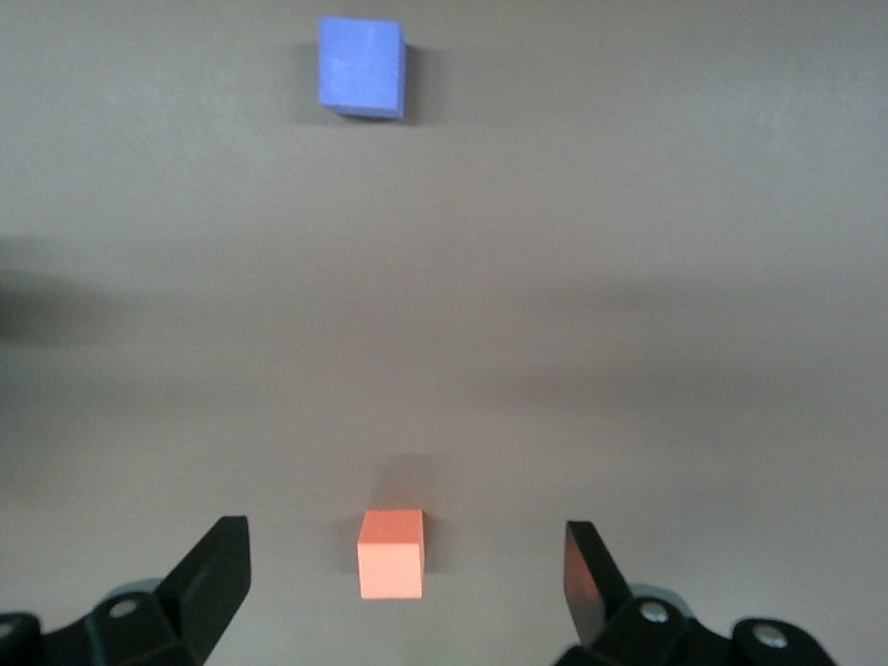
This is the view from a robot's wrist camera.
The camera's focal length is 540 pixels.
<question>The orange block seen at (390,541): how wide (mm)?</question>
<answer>63</answer>
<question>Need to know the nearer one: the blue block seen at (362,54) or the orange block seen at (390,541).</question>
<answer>blue block</answer>
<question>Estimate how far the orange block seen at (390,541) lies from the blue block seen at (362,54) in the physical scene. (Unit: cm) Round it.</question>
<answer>43</answer>
